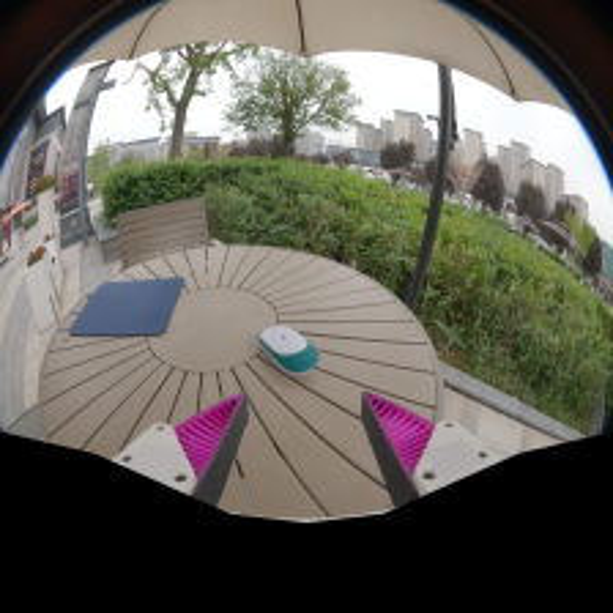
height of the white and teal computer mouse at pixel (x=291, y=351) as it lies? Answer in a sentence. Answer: It's 28 millimetres tall.
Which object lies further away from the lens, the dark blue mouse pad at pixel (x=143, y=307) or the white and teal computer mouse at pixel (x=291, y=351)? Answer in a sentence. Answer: I think the dark blue mouse pad.
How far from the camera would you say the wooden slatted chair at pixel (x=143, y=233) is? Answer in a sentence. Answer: I'd estimate 895 millimetres.
